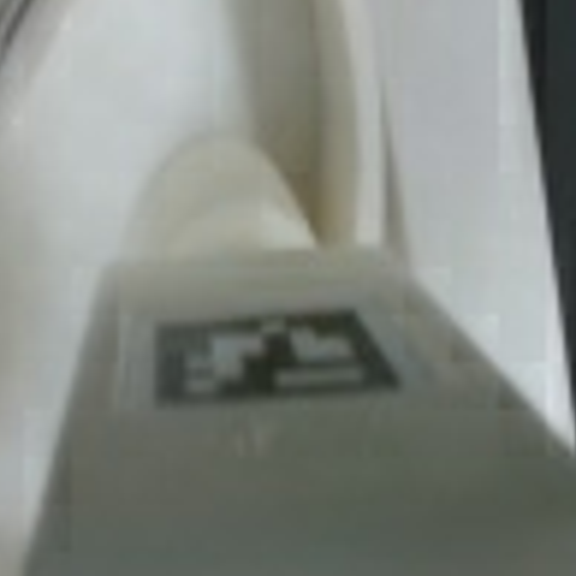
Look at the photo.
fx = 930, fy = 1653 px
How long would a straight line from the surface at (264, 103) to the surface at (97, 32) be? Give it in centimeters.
2.6 cm
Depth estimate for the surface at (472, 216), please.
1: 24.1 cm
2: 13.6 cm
2: 13.6 cm
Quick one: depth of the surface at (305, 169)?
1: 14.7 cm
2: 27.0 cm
1: 14.7 cm
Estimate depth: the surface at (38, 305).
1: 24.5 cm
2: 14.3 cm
2: 14.3 cm
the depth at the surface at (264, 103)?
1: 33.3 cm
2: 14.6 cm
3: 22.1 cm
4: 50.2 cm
2: 14.6 cm
